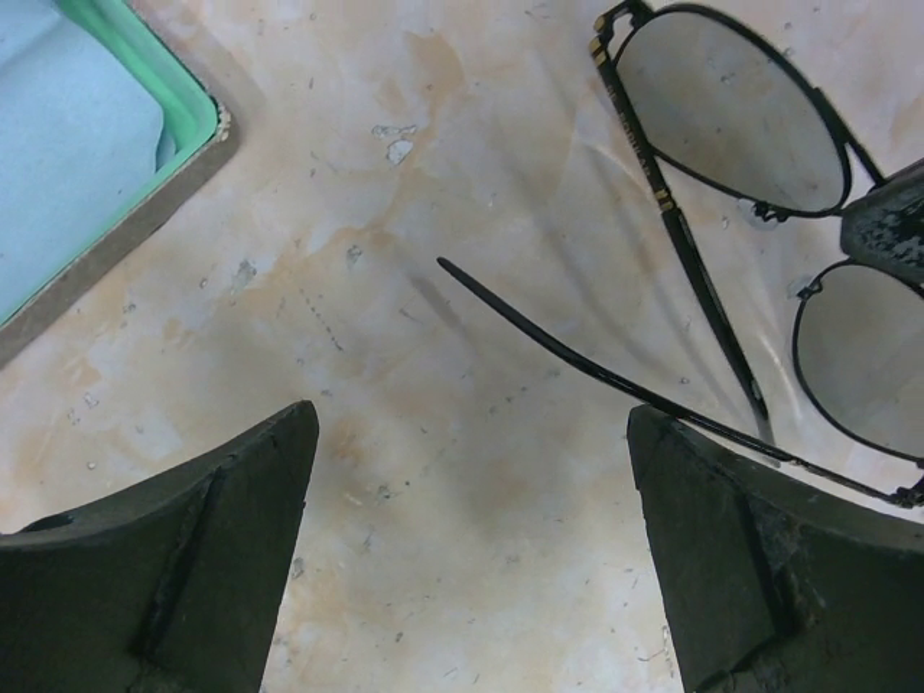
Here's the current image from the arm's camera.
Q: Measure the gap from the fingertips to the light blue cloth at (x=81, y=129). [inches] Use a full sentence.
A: The gap between the jaw tips and the light blue cloth is about 5.2 inches.
